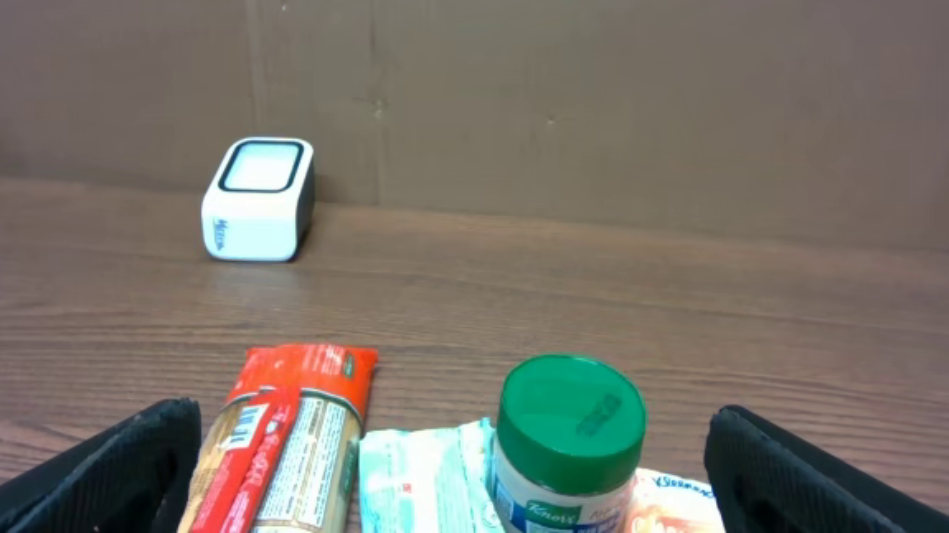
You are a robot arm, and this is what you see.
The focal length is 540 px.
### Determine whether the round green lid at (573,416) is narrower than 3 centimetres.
no

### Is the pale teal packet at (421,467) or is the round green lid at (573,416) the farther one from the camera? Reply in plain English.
Checking the pale teal packet at (421,467) against the round green lid at (573,416), the farther from the camera turns out to be the pale teal packet.

